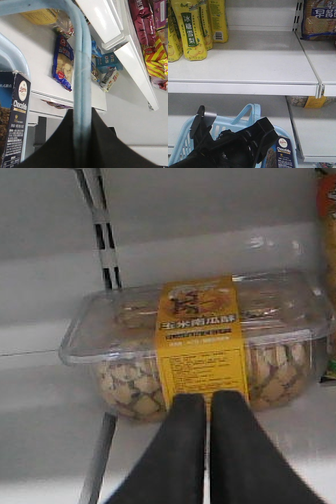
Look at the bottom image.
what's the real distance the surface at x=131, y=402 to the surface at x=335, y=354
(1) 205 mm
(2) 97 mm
1

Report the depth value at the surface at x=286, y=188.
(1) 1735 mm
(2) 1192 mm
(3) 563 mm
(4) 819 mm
3

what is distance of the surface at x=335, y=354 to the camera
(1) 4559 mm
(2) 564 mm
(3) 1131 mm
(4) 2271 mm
2

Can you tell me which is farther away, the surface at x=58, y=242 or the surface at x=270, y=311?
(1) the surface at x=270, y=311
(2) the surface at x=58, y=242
2

